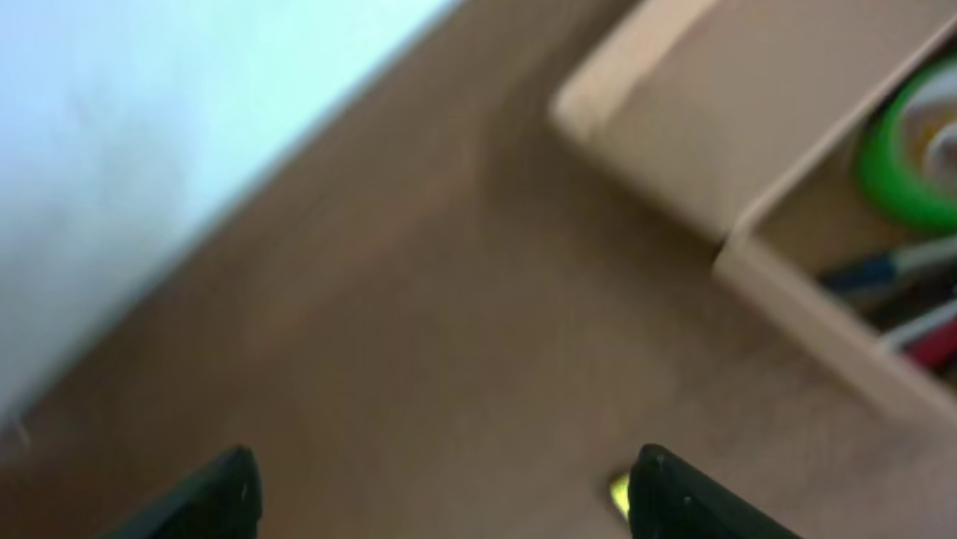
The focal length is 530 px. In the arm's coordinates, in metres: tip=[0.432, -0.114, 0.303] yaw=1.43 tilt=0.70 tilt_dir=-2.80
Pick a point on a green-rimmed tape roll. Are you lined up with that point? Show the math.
Green-rimmed tape roll: pixel (901, 192)
Spot straight below the gripper: (604, 392)
Error right in the picture ~ 0.179 m
Error up in the picture ~ 0.123 m
Picture right, in the arm's axes = (cos(yaw), sin(yaw)) = (cos(1.43), sin(1.43)) = (0.140, 0.990)
Picture up, in the arm's axes = (-sin(yaw), cos(yaw)) = (-0.990, 0.140)
Move = error right * picture right + error up * picture up = 0.179 * (0.140, 0.990) + 0.123 * (-0.990, 0.140) = (-0.097, 0.194) m
Target = tip + move = (0.432, -0.114) + (-0.097, 0.194) = (0.335, 0.080) m
Distance to move = sqrt((-0.097)**2 + 0.194**2) = 0.217 m
Lined up (within 0.02 m)? 0.217 >= 0.02, so no
